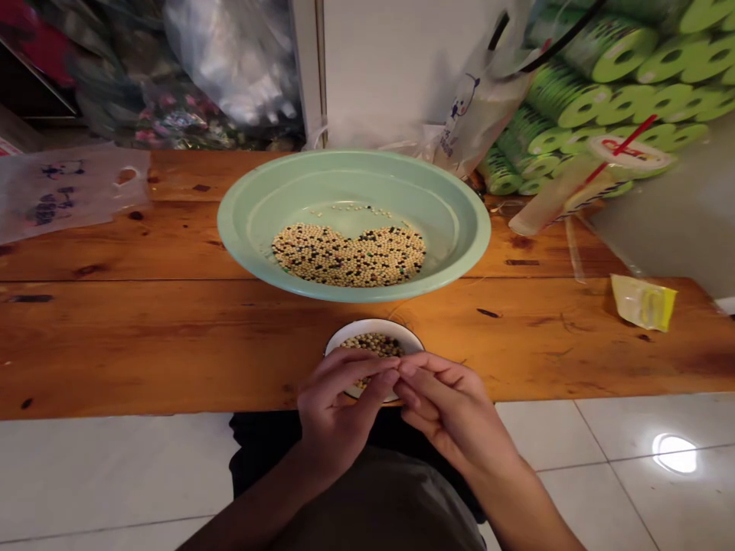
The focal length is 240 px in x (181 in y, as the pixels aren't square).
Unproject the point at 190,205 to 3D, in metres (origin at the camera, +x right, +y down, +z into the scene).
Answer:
(-0.329, -0.171, 0.426)

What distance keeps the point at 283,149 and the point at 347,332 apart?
1013 millimetres

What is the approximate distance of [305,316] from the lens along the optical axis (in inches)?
13.00

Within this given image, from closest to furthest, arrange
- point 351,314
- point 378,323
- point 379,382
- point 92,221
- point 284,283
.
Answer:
point 379,382, point 284,283, point 378,323, point 351,314, point 92,221

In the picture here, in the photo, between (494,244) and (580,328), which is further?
(494,244)

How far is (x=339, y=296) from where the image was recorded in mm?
248

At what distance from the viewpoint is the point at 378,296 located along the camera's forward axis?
0.25 m

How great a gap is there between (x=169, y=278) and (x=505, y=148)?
681 mm

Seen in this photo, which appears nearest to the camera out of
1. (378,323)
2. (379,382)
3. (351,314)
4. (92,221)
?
(379,382)

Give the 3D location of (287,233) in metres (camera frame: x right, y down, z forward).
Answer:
(-0.137, -0.094, 0.405)

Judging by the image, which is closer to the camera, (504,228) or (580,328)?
(580,328)

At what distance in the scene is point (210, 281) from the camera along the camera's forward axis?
345 mm

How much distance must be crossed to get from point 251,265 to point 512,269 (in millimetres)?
402

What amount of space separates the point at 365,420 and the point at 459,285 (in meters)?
0.28

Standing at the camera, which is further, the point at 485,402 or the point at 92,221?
the point at 92,221

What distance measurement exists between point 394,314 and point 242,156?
57.3 centimetres

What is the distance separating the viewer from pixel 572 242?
18.54 inches

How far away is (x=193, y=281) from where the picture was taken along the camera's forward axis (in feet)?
1.12

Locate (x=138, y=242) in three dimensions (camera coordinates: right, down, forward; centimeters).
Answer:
(-37.3, -7.0, 36.7)

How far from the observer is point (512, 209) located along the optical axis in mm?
505

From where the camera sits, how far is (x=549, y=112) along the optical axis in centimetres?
38.0

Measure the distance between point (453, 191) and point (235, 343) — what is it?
0.41m

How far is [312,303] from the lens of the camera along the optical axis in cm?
34.3
